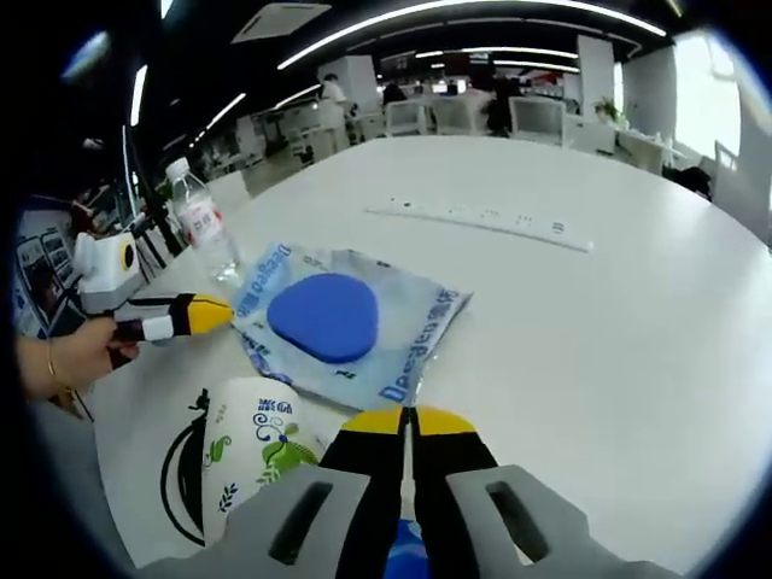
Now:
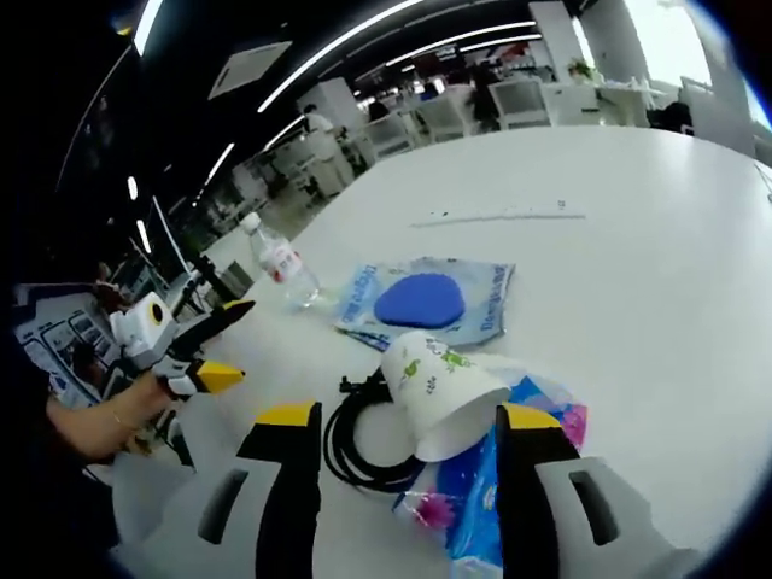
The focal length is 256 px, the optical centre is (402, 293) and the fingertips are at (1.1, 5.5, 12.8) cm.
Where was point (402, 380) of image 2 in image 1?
[206, 460]
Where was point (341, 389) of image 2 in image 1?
[198, 404]
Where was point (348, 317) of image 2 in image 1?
[242, 310]
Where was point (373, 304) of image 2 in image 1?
[270, 300]
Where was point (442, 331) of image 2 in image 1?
[330, 370]
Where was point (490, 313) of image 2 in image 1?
[406, 370]
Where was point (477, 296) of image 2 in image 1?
[398, 331]
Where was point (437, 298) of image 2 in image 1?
[343, 316]
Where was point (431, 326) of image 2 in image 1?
[320, 356]
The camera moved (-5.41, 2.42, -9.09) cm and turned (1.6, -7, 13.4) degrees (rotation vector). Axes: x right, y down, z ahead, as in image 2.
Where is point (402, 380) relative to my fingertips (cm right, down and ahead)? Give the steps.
In image 1: (206, 460)
Lens distortion: too large to triangulate
Depth by eye ~ 16.0 cm
Right of the camera ~ 0.0 cm
Down from the camera ~ 5.7 cm
From the fingertips = (right, down, depth) - fingertips = (0.0, 5.7, 16.0) - (1.1, 5.5, 12.8) = (-1.1, 0.2, 3.2) cm
Between the fingers? no
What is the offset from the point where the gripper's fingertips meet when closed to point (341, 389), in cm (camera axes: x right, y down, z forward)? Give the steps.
In image 1: (198, 404)
Lens distortion: too large to triangulate
Depth by eye ~ 24.2 cm
Right of the camera ~ -6.2 cm
Down from the camera ~ 9.7 cm
From the fingertips = (right, down, depth) - fingertips = (-6.2, 9.7, 24.2) - (1.1, 5.5, 12.8) = (-7.3, 4.2, 11.4) cm
Between the fingers? no
